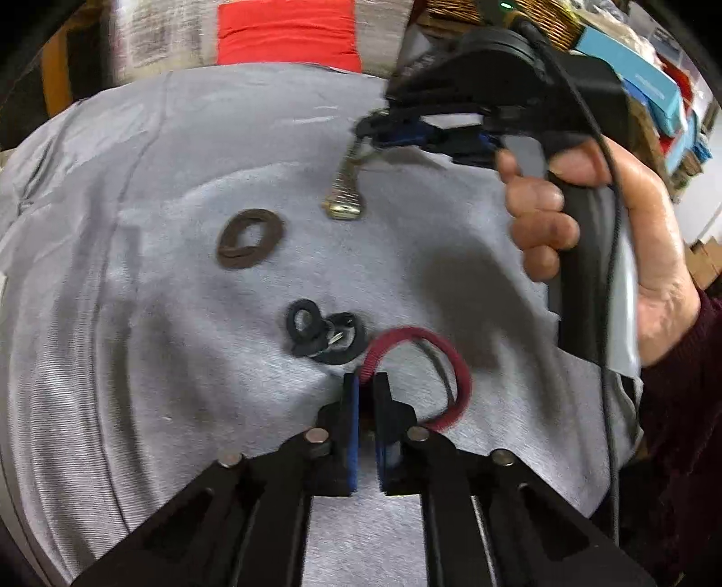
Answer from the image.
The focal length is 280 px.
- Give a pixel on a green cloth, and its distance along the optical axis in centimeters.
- I can't spot any green cloth.
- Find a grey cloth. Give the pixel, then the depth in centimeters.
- (135, 316), 12.6cm
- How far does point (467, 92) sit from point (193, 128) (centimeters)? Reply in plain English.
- Point (467, 92) lies at a distance from point (193, 128) of about 34.3cm.
